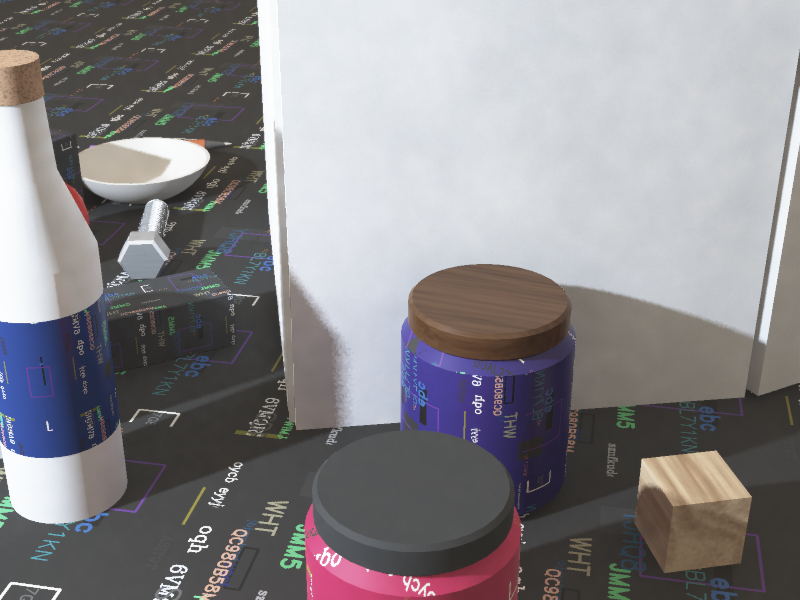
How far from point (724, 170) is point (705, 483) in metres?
0.177

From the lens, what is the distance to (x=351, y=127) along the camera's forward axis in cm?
59.1

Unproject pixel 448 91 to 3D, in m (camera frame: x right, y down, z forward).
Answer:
(0.025, -0.106, 0.589)

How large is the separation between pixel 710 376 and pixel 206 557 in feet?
1.034

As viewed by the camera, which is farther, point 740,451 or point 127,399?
point 127,399

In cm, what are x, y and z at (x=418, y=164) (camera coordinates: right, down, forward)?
(1.0, -7.0, 60.5)

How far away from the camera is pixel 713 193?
636 mm

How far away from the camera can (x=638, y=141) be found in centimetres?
61.6

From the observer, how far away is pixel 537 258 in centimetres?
63.9

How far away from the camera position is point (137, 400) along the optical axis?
695 mm

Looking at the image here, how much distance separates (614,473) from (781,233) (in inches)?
6.48

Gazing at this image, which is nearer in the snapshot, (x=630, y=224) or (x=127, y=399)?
(x=630, y=224)

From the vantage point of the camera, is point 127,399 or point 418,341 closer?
point 418,341

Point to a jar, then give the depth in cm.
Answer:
[412,522], 43.9 cm

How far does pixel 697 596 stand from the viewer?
0.542 m

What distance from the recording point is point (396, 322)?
0.645 metres

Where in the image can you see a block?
(692, 511)

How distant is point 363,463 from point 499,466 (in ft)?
0.181

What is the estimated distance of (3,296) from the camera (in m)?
0.533
